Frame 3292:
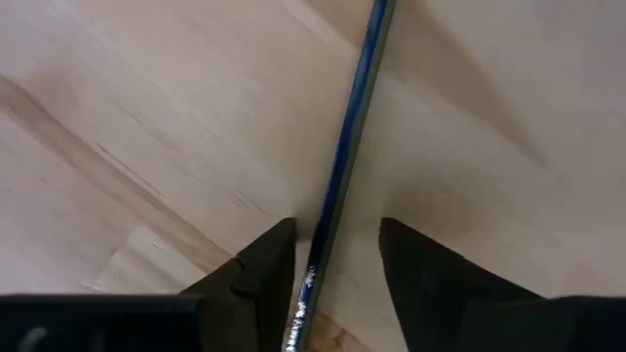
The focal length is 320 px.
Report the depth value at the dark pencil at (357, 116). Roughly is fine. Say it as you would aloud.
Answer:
Eleven centimetres
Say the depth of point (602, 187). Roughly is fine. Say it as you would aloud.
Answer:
Eleven centimetres
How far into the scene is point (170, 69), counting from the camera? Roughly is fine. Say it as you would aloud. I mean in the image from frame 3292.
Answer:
Eleven centimetres
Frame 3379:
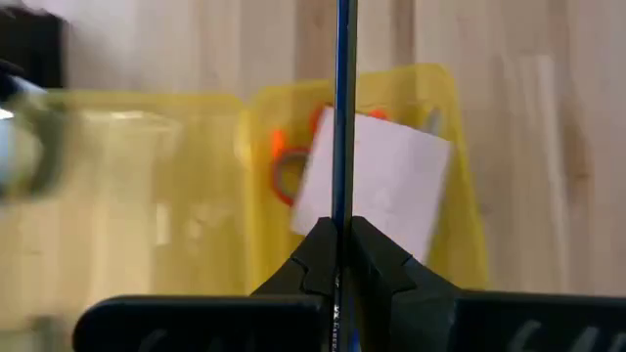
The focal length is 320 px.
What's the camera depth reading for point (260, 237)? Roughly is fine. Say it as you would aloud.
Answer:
Twenty-two centimetres
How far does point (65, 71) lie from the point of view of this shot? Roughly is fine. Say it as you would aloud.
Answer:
Twenty-six centimetres
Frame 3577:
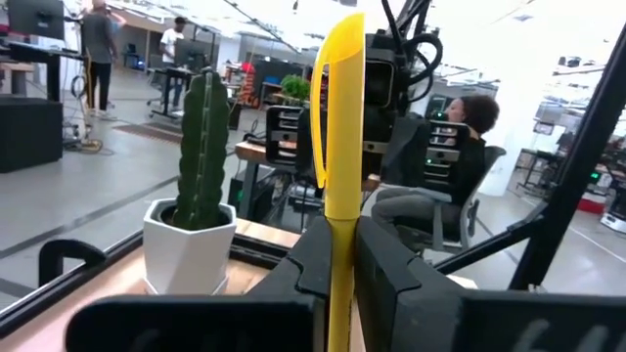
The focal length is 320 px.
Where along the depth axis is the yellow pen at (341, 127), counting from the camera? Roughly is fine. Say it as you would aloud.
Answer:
Ten centimetres
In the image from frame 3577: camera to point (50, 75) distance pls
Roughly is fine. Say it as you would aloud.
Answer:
Three hundred forty-three centimetres
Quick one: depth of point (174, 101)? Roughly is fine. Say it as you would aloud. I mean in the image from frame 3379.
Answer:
Twenty-four centimetres
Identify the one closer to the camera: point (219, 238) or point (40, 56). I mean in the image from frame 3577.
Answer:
Point (219, 238)
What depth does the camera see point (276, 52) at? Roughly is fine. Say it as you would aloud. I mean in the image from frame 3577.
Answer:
Five hundred nineteen centimetres
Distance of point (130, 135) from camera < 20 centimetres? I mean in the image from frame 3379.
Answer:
Nope
